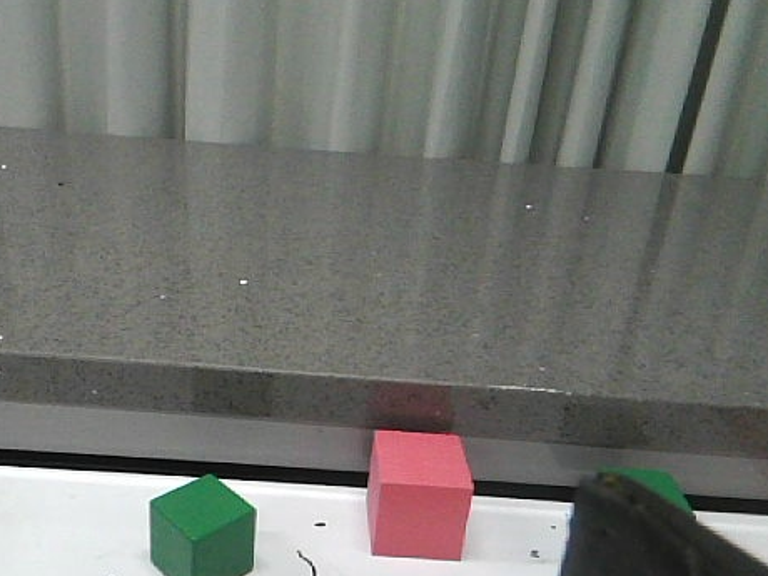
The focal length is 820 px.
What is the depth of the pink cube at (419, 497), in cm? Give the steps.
True size: about 8.1 cm
Edge pixels: (416, 556), (424, 434)
Size in pixels = sqrt((424 - 416)^2 + (556 - 434)^2) = 122 px
Distance = focal length * true size / size in pixels = 820 * 8.1 / 122 = 54.4 cm
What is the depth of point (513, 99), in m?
1.09
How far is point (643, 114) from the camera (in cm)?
108.6
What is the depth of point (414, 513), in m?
0.53
